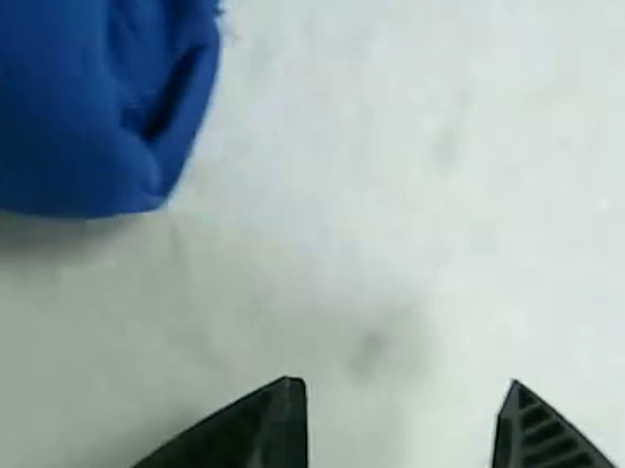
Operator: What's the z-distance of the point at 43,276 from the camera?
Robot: It's 5.5 inches away.
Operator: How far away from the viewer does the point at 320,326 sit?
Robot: 5.5 inches, roughly.
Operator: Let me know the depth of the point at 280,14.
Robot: Somewhere near 5.8 inches.
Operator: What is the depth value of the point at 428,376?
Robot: 5.5 inches.
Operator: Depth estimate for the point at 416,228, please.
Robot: Close to 5.6 inches.
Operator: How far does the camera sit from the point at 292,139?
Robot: Approximately 5.7 inches.
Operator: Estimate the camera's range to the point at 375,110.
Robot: Looks like 5.8 inches.
